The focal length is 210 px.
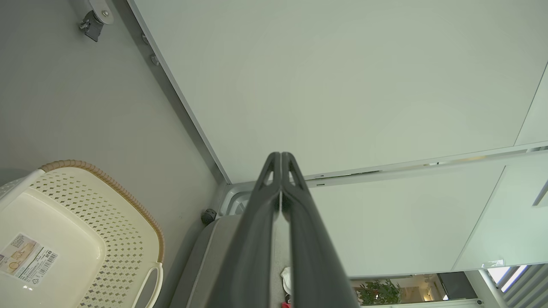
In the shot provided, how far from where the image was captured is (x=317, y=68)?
2.091 ft

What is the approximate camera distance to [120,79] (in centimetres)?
57.8

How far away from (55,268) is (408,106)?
0.977 metres

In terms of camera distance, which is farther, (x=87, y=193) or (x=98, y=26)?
(x=98, y=26)

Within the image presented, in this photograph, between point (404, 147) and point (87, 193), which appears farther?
point (404, 147)

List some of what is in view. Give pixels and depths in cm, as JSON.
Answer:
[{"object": "basket", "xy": [129, 240], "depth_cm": 44.4}]

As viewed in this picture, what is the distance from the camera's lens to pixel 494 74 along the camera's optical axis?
0.590 m

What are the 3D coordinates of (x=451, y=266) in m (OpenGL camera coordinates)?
(1.096, -0.741, -1.248)

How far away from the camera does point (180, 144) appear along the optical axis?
788 mm

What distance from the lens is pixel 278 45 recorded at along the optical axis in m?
0.608

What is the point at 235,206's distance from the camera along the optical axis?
985mm

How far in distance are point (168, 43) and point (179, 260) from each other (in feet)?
2.266

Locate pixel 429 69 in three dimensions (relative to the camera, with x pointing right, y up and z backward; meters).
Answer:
(0.455, 0.232, -0.604)

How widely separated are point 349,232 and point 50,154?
1.198m

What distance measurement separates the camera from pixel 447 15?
52.0cm

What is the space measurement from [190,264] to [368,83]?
2.652ft

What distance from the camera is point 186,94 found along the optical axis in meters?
0.722

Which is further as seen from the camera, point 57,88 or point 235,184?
point 235,184
